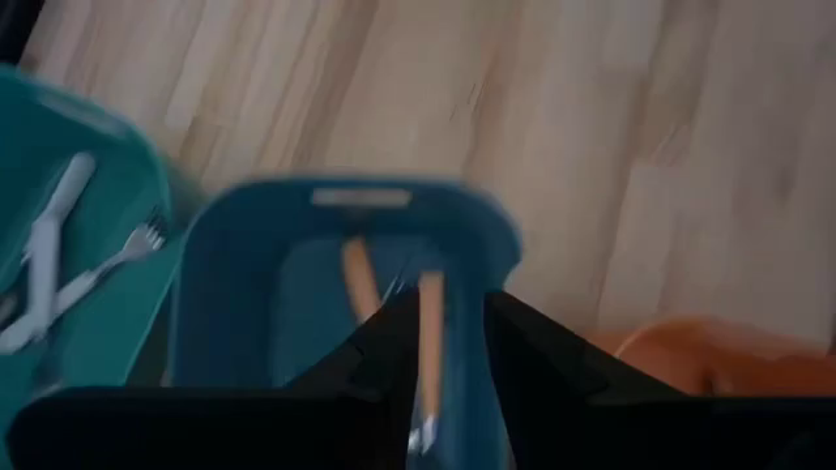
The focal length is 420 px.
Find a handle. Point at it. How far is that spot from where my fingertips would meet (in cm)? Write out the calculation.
Where the fingertips would meet: pixel (459, 313), depth ≈ 11.0 cm
Handle: pixel (82, 163), depth ≈ 33.3 cm
Ahead = object depth - fingertip depth = 33.3 - 11.0 = 22.3 cm
Right of the fingertips ≈ -27.9 cm
Down from the fingertips ≈ -7.9 cm
Total distance = sqrt(ahead^2 + right^2 + down^2) = sqrt(22.3^2 + (-27.9)^2 + (-7.9)^2) = 36.6 cm
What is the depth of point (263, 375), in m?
0.312
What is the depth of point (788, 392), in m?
0.294
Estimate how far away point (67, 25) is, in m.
0.361
